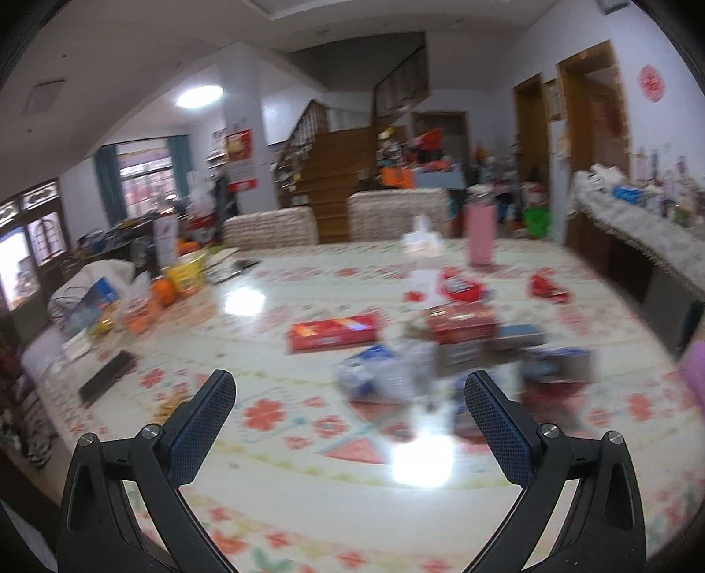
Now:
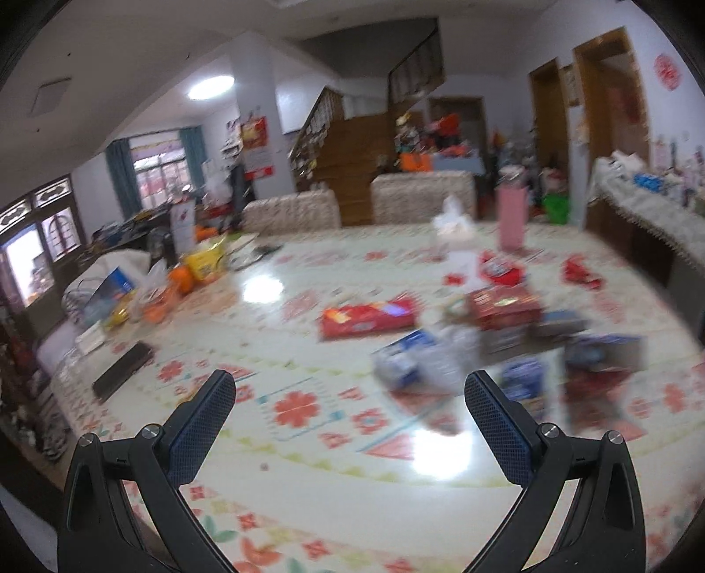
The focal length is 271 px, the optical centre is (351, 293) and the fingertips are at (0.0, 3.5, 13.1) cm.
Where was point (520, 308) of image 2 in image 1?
[475, 323]
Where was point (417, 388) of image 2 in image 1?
[373, 398]
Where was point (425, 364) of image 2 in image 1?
[380, 376]
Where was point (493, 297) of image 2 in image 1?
[450, 313]
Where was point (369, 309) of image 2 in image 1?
[335, 324]
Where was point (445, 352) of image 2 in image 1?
[401, 364]
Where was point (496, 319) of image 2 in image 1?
[452, 333]
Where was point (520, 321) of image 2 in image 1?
[476, 336]
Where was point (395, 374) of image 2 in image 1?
[353, 385]
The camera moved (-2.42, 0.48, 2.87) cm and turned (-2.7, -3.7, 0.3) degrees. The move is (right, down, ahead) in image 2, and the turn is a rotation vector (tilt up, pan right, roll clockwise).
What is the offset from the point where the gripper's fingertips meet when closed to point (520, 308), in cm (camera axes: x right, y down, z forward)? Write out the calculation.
Match in image 1: (475, 323)
Lens distortion: too large to triangulate
Depth ~ 27.7 cm
Right of the camera ~ 20.2 cm
Down from the camera ~ 1.8 cm
Offset = (right, down, depth) - fingertips = (20.2, 1.8, 27.7) - (0.0, 3.5, 13.1) = (20.2, -1.7, 14.6) cm
If I closed now, would that point be between the fingertips? no
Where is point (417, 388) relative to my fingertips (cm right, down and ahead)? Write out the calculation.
Match in image 1: (373, 398)
Lens distortion: too large to triangulate
Depth ~ 28.4 cm
Right of the camera ~ 7.5 cm
Down from the camera ~ 10.7 cm
Offset = (right, down, depth) - fingertips = (7.5, 10.7, 28.4) - (0.0, 3.5, 13.1) = (7.5, 7.2, 15.3) cm
If I closed now, would that point be between the fingertips? no
